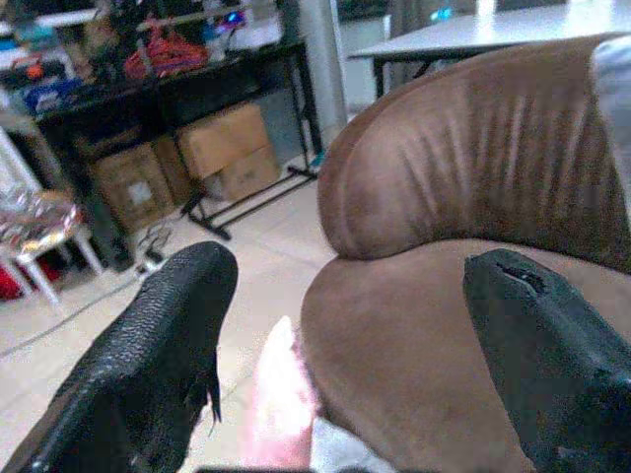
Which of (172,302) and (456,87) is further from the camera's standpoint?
(456,87)

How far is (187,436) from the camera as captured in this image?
76mm

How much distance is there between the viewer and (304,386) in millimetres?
660

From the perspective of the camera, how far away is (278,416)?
63.5 centimetres

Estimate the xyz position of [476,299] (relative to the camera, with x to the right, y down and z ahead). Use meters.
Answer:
(0.038, 0.015, 0.097)

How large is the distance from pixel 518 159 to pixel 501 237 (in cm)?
16.5

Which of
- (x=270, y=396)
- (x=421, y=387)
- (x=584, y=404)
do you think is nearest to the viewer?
(x=584, y=404)

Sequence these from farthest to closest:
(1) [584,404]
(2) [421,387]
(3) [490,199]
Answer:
1. (3) [490,199]
2. (2) [421,387]
3. (1) [584,404]

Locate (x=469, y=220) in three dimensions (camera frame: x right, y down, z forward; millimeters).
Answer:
(317, -33, 851)

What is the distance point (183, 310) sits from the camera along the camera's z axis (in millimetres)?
71

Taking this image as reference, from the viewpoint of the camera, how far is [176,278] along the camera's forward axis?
77 mm

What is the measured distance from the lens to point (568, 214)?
28.72 inches

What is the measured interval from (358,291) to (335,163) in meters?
0.260

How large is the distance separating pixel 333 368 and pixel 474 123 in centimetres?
54.0

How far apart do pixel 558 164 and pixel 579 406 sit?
2.569 feet

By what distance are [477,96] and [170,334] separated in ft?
2.810

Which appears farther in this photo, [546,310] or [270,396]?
[270,396]

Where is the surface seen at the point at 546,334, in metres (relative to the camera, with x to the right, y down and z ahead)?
(0.039, 0.017, 0.068)

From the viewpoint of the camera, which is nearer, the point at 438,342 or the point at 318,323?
the point at 438,342

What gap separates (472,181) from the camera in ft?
2.677

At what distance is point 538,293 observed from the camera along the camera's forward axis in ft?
0.241

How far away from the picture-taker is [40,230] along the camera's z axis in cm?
152.2

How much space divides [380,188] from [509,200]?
253 millimetres
